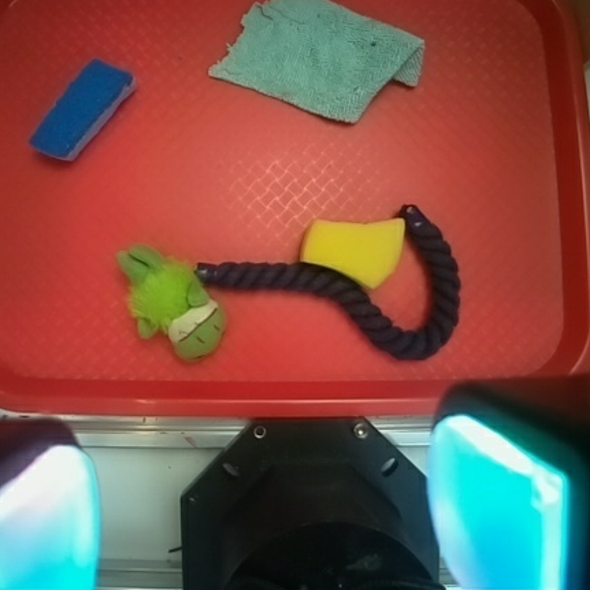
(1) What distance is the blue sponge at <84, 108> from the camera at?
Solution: 268 millimetres
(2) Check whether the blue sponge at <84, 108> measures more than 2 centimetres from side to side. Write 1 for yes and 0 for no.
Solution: 1
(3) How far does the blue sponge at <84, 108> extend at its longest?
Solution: 68 millimetres
